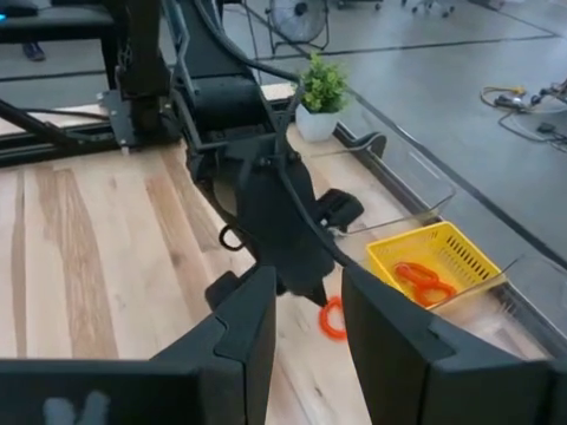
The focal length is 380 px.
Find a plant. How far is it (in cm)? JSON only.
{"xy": [323, 77], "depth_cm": 70.3}
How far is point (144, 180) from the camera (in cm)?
64.9
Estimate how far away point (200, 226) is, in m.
0.584
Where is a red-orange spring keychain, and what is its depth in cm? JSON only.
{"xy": [336, 334], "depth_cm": 46.6}
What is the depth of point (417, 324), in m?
0.071
